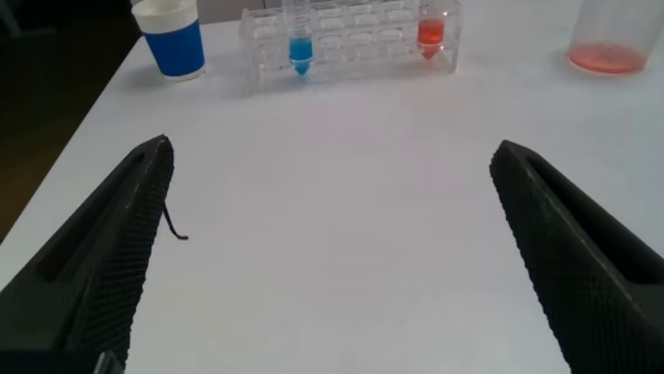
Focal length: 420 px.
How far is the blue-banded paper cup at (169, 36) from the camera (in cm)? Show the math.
True span ~ 6.4 cm
Edge pixels: (146, 40), (200, 33)
Span in the image = sqrt((200 - 146)**2 + (40 - 33)**2) = 54 px
Distance from the camera = focal length * true span / span in the image = 420 * 6.4 / 54 = 49.8 cm
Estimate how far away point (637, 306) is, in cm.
6.7
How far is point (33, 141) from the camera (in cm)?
196.2
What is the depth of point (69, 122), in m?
2.056
